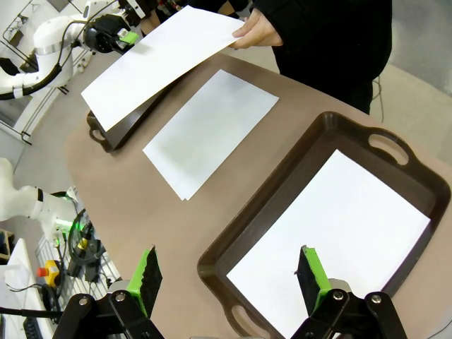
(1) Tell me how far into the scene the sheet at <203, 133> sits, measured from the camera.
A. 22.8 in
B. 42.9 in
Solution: A
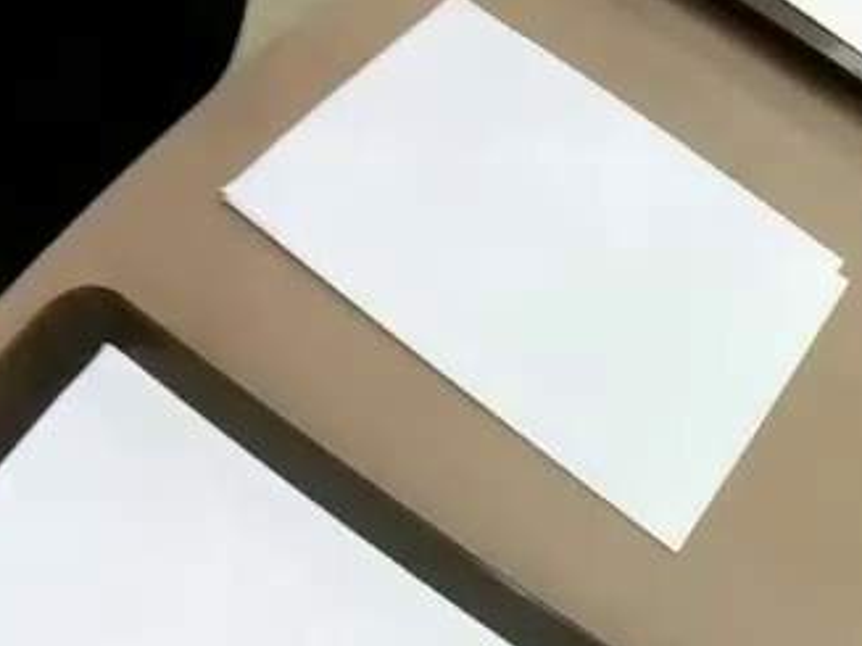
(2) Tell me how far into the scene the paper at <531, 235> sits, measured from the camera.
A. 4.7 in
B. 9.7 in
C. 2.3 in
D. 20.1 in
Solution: D
